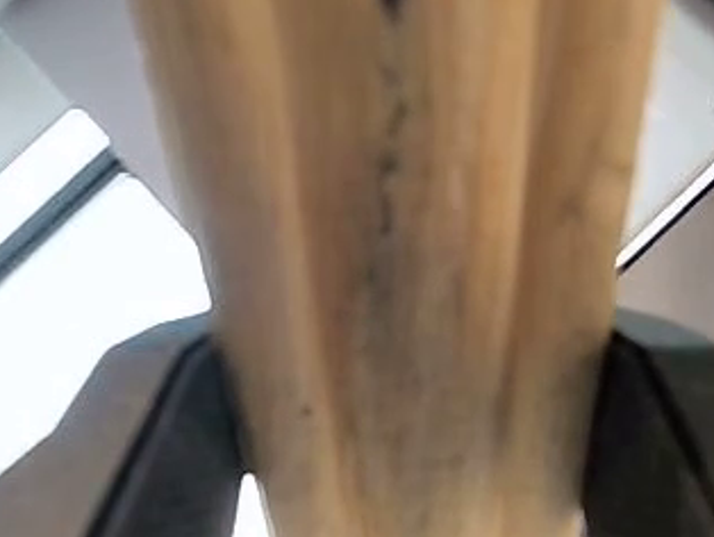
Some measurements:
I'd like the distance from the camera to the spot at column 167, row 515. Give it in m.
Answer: approximately 0.065 m
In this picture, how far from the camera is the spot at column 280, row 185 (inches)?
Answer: approximately 2.6 in
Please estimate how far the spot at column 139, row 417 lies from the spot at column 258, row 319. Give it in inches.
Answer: approximately 0.6 in
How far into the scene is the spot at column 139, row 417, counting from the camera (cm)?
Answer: approximately 6.6 cm
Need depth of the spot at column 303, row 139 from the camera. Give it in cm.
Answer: approximately 6.4 cm
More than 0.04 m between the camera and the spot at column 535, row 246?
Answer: yes
